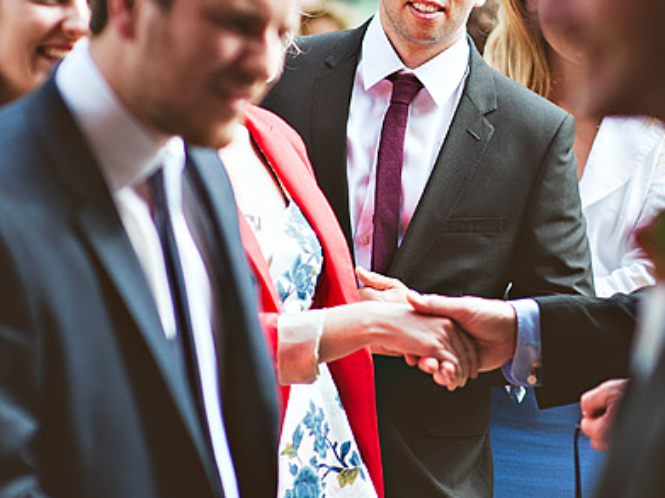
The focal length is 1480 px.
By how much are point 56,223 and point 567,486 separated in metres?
2.76

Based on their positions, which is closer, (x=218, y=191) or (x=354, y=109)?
(x=218, y=191)

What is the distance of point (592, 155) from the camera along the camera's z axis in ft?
15.0

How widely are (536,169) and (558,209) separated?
0.43ft

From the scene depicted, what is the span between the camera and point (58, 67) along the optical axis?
2.30 metres

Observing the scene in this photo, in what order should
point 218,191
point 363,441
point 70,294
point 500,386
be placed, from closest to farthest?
point 70,294, point 218,191, point 363,441, point 500,386

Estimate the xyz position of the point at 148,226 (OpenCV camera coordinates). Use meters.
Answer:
(-0.28, -0.03, 2.28)

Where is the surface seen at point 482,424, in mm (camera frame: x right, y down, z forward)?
(423, 493, 4178)

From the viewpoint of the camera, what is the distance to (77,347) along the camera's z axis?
2.08 m

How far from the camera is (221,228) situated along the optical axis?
7.99 ft

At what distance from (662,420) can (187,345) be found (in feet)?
3.18

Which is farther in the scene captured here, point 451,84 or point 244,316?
point 451,84

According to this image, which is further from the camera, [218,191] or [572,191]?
[572,191]

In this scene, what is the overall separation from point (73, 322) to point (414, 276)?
2.10 meters

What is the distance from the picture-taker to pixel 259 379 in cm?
241

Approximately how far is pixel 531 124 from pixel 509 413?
0.96 meters

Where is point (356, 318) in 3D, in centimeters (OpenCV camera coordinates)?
(6, 16, 349)

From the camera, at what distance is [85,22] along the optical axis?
10.7ft

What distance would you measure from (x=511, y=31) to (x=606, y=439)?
220 cm

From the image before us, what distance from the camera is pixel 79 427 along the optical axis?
6.82 ft

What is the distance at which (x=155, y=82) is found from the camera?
2180mm

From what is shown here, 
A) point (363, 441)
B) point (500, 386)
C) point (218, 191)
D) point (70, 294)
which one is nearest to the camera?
point (70, 294)

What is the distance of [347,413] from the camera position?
3668 mm
